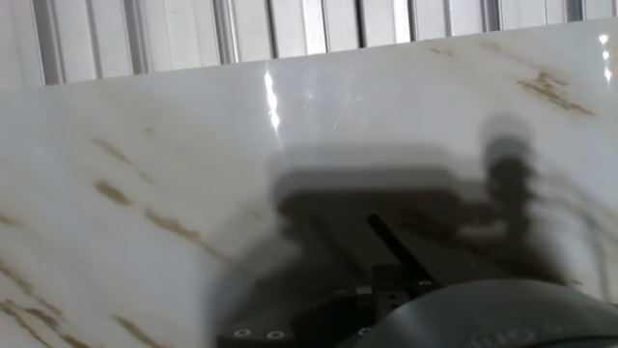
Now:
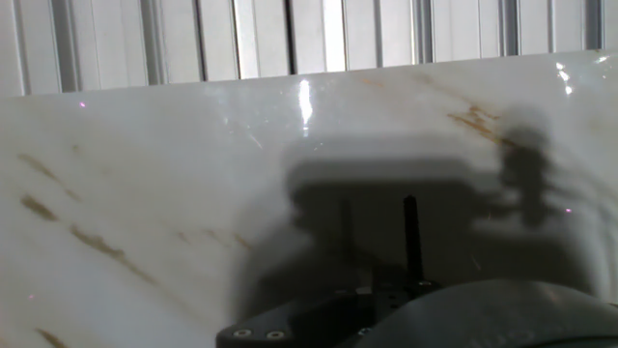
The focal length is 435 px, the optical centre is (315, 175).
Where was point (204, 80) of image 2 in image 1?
[274, 57]
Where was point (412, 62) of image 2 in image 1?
[480, 30]
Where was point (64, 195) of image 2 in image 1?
[138, 178]
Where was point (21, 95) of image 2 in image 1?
[94, 77]
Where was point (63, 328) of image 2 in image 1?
[140, 313]
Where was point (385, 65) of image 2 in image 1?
[454, 33]
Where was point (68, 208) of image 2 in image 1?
[142, 191]
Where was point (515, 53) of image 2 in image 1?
[579, 18]
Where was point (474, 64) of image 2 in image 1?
[541, 30]
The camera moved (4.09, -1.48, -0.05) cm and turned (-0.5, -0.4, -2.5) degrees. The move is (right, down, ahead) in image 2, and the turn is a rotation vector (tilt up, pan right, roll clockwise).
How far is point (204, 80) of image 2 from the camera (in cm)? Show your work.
Same point in image 1: (274, 57)
Lens distortion: small
With the camera's turn undone = (274, 57) rotated by (0.5, 0.4, 2.5) degrees = (282, 51)
Shift in x = 282 - 204 = 78 px
Pixels from centre = 282 - 315 = -33 px
Depth = (focal length · move right - pixels from centre · move ahead) / shift = (435 · 4.09 - (-33) · (-0.05)) / 78 = (1779.15 - 1.65) / 78 = 1777.5 / 78 = 22.8 cm
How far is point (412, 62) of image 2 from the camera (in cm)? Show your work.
Same point in image 1: (480, 30)
Lens distortion: small
With the camera's turn undone = (480, 30) rotated by (0.5, 0.4, 2.5) degrees = (490, 33)
Shift in x = 490 - 412 = 78 px
Pixels from centre = 490 - 315 = 175 px
Depth = (focal length · move right - pixels from centre · move ahead) / shift = (435 · 4.09 - 175 · (-0.05)) / 78 = (1779.15 - (-8.75)) / 78 = 1787.9 / 78 = 22.9 cm
